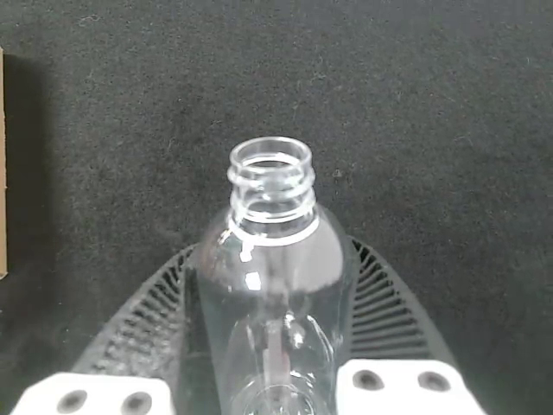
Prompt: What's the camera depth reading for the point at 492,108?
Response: Around 22.2 cm

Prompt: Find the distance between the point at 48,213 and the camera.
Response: Around 21.4 cm

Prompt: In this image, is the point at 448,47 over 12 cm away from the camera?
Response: Yes

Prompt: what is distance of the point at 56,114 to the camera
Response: Around 23.8 cm

